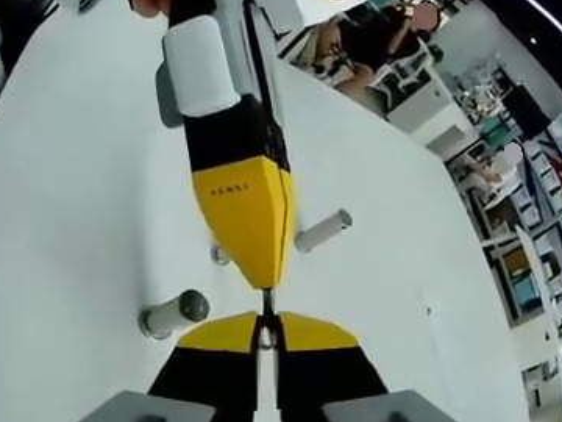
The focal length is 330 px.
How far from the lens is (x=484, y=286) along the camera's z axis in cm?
78.5

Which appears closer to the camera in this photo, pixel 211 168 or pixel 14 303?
pixel 211 168

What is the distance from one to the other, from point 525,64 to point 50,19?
6205 mm

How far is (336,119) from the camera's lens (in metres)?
0.593

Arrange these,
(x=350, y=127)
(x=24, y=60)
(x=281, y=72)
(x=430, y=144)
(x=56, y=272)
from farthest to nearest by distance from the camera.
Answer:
(x=430, y=144) > (x=350, y=127) > (x=281, y=72) > (x=24, y=60) > (x=56, y=272)

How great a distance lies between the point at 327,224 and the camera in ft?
1.080

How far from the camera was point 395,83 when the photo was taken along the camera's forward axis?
338.9 centimetres

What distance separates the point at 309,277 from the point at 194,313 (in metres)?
0.191

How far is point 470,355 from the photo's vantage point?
1.759 feet

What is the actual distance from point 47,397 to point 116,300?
87mm

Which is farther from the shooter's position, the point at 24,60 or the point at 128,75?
the point at 128,75

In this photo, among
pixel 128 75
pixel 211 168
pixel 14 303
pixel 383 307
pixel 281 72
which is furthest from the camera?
pixel 281 72

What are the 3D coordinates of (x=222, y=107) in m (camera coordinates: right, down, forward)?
(-0.018, -0.032, 0.098)

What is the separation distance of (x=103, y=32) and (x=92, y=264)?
277 millimetres

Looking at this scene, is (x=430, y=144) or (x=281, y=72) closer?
(x=281, y=72)

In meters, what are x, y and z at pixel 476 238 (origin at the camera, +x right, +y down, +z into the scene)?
(0.638, 0.107, 0.944)

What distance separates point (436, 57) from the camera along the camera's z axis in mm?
3565

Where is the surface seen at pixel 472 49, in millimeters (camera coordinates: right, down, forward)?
(3399, -2631, 4534)

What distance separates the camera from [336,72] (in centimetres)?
216.6

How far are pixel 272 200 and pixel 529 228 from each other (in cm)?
550.3

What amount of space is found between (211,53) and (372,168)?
0.540m

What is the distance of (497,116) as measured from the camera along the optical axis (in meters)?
3.410

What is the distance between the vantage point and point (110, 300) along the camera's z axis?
0.655ft
